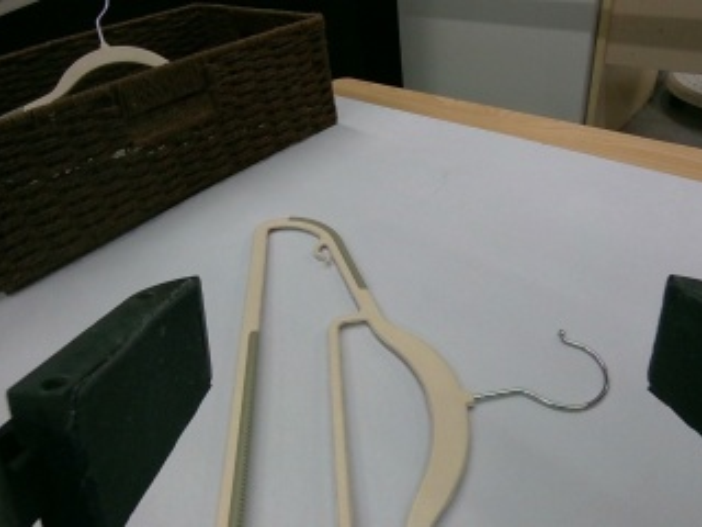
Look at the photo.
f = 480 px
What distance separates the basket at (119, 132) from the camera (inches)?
16.2 in
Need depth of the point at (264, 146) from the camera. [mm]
511 mm
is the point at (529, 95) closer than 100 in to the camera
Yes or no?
Yes
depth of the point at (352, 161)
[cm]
48.8 cm
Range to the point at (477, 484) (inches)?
8.6 in
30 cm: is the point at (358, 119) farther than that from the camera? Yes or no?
Yes
